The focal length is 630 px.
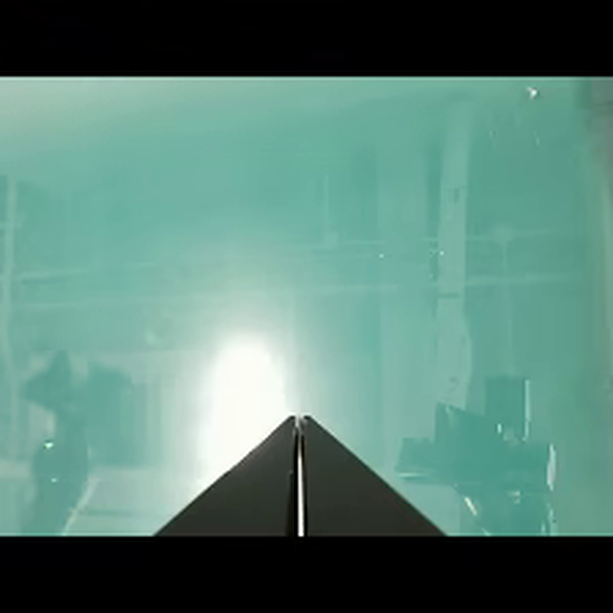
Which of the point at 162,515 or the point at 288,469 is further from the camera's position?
the point at 162,515

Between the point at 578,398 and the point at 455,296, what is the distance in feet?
0.25

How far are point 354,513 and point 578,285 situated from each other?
0.25 meters

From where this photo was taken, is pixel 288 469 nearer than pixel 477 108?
Yes

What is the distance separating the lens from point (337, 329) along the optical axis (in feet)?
1.13

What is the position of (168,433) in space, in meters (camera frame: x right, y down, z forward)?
(-0.058, 0.055, 0.370)

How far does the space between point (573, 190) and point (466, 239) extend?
0.06m

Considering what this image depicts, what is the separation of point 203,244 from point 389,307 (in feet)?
0.38

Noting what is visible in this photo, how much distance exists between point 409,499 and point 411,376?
64 millimetres

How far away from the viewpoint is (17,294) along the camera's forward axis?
1.356ft

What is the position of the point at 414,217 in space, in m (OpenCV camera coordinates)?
(0.080, -0.066, 0.336)

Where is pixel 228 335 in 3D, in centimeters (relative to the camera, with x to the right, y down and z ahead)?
(-2.2, -0.3, 36.4)

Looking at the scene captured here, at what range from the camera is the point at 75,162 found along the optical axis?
0.41m

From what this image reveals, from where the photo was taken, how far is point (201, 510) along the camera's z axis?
11.2 cm

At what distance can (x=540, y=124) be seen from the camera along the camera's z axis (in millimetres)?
320

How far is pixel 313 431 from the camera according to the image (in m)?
0.15

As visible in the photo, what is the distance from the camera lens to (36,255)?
0.41 metres

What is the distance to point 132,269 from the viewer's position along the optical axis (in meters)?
0.39

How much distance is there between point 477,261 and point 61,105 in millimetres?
283

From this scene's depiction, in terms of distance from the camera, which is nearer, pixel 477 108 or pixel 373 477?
pixel 373 477

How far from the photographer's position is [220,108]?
1.238 feet
